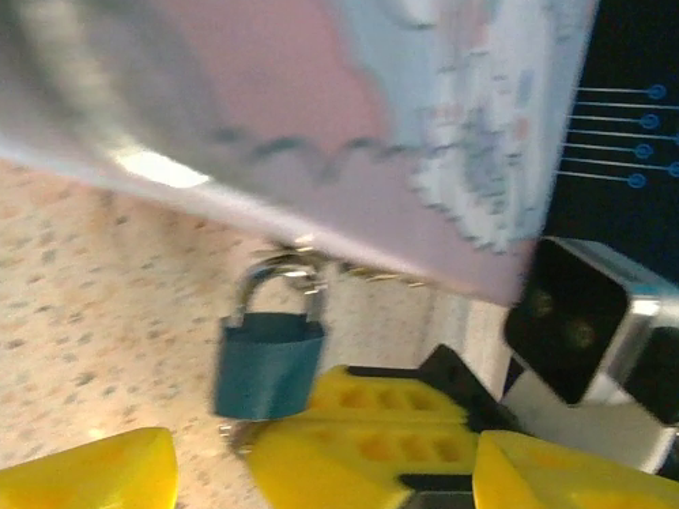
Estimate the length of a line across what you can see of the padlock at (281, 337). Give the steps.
Actual span ≈ 2.3 cm
Endpoints: (222, 331), (322, 342)
Span in pixels = √((322 − 222)² + (342 − 331)²) = 101 px
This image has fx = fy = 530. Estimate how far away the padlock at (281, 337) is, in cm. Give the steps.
Depth = focal length × actual span ÷ span in pixels = 530 × 2.3 ÷ 101 = 12.1 cm
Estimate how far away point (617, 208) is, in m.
0.65
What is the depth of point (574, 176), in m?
0.68
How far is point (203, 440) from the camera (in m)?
0.16
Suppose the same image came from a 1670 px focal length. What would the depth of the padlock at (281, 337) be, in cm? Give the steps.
Depth = focal length × actual span ÷ span in pixels = 1670 × 2.3 ÷ 101 = 38.0 cm
